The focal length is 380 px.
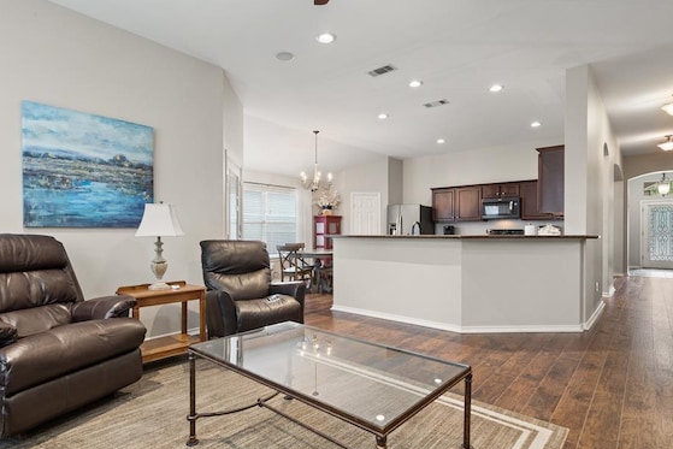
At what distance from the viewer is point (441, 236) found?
429 cm

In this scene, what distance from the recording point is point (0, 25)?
2.67 meters

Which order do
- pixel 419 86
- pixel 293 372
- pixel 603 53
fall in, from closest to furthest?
pixel 293 372
pixel 603 53
pixel 419 86

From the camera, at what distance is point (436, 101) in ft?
17.3

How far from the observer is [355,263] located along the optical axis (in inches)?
200

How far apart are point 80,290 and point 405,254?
129 inches

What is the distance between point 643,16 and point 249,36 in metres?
3.30

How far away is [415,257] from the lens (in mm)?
4496

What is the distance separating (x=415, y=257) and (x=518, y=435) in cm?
258

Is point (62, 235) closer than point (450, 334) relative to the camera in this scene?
Yes

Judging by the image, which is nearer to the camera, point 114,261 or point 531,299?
point 114,261

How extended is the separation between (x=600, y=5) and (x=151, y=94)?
3819 millimetres

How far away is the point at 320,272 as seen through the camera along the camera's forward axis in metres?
6.89

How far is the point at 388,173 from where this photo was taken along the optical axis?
8.75 m

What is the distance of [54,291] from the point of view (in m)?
2.57

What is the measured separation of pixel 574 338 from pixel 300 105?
426 centimetres

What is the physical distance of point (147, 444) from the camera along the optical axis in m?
1.88

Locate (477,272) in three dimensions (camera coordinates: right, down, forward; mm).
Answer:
(1495, 514, 4114)

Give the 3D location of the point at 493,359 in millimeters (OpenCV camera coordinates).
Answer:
(1307, 1129, 3234)

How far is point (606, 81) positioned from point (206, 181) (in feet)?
15.5

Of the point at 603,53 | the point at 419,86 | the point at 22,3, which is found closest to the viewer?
the point at 22,3

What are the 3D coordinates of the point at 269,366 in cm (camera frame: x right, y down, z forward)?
(-33, 70, 187)

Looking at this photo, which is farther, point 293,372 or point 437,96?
point 437,96
